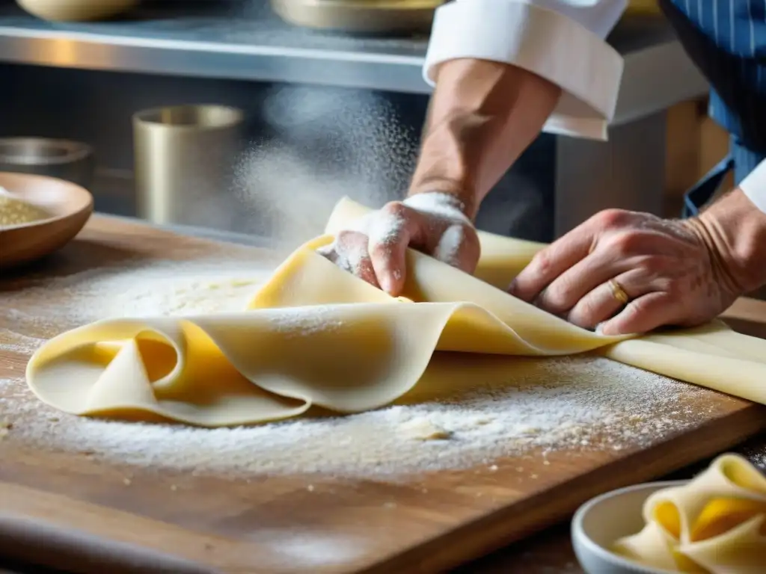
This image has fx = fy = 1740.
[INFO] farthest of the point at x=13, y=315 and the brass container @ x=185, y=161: the brass container @ x=185, y=161
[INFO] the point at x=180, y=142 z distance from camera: 1.8 meters
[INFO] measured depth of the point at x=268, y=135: 2.1 meters
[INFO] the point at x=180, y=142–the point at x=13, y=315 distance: 0.6 meters
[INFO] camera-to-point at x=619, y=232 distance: 1.2 meters
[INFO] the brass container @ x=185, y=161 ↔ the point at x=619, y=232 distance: 0.7 meters
